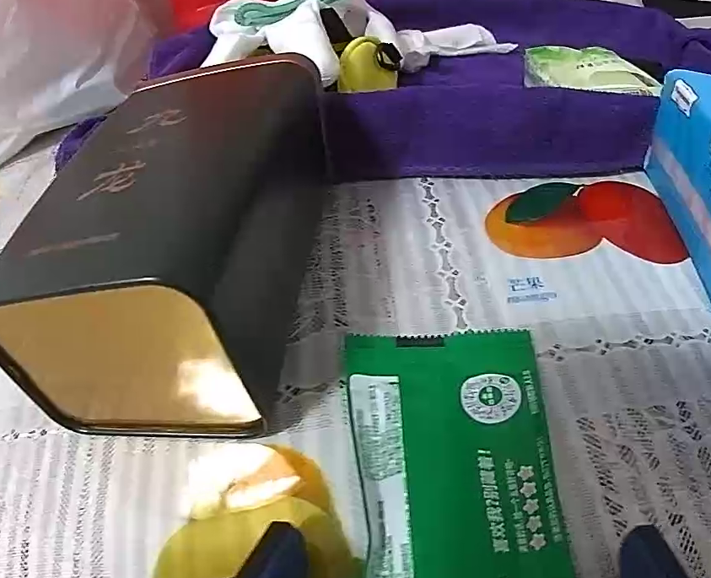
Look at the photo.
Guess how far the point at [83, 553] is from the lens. Close to 12.0 cm.
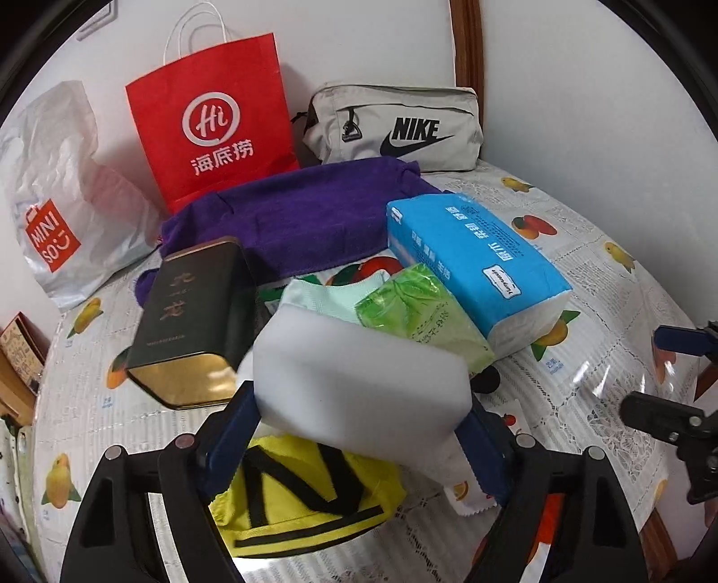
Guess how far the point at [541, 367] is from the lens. Close to 17.1 cm.
